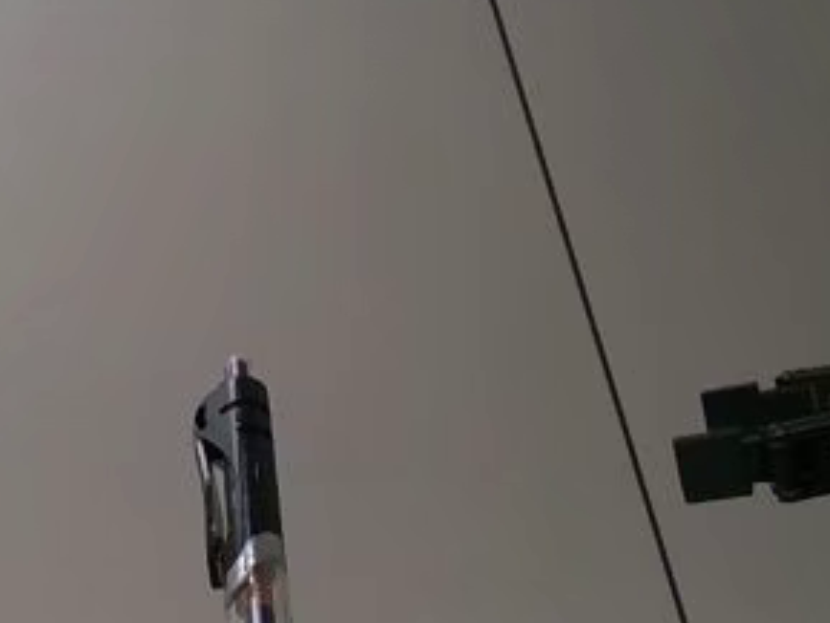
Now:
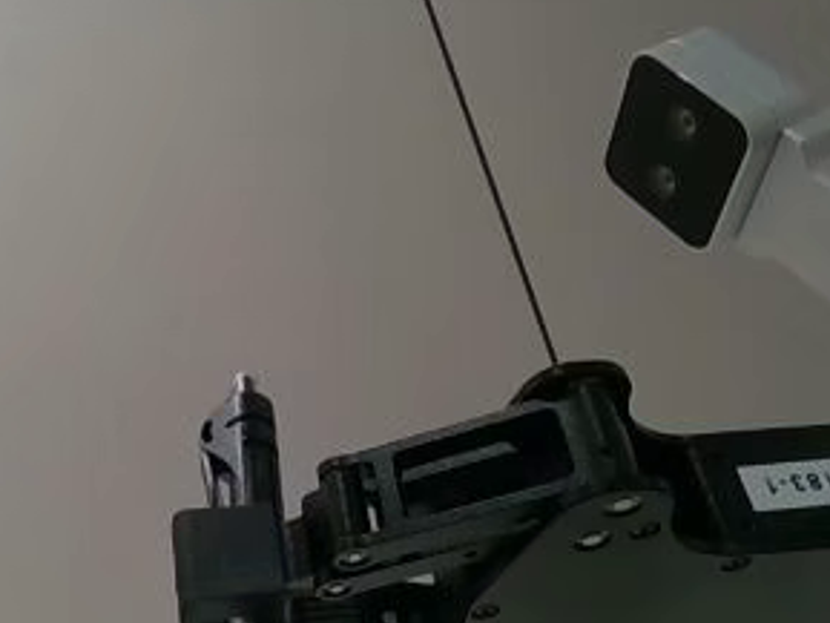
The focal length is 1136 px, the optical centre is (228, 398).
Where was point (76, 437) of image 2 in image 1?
[84, 355]
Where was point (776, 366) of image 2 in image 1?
[806, 295]
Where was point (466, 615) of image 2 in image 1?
moved
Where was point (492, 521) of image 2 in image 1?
moved
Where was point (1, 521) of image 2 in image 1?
[7, 440]
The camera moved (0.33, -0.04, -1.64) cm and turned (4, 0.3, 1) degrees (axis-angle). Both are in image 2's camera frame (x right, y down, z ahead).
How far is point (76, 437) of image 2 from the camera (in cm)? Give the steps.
Same point in image 1: (84, 355)
Lens distortion: small
With the camera's turn undone = (84, 355) rotated by (-4, -0.3, -1) degrees = (78, 437)
Disparity in x = 78 − 76 = 2 px, too small to triangulate
Depth by eye ≈ 48.8 cm
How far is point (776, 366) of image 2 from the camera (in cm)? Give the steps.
Same point in image 1: (806, 295)
Lens distortion: small
With the camera's turn undone = (806, 295) rotated by (-4, -0.3, -1) degrees = (795, 365)
Disparity in x = 795 − 776 = 19 px
Pixels from centre = 795 − 228 = 567 px
Depth = (focal length × move right − pixels from centre × move ahead) / disparity = (1136 × 0.33 − 567 × (-1.64)) / 19 = (374.88 − (-929.88)) / 19 = 1304.76 / 19 = 68.7 cm
